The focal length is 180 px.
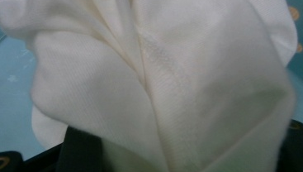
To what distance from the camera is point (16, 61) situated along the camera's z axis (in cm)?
14.8

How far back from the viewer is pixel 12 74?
147 mm

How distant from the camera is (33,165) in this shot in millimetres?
62

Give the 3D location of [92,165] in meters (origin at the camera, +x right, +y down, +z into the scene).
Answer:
(-0.017, 0.024, 0.054)

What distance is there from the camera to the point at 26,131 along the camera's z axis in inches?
5.50

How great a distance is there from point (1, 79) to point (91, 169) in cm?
14.3

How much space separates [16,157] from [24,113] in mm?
102

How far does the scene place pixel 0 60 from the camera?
0.149 metres

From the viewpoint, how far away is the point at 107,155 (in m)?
0.064

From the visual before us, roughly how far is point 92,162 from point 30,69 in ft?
0.417

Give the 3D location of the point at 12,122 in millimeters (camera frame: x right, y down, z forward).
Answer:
(-108, 28, 141)

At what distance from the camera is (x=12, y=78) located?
0.146 metres

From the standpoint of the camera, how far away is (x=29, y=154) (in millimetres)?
128

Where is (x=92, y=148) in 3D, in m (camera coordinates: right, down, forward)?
(-0.020, 0.021, 0.061)

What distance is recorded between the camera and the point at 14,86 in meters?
0.145
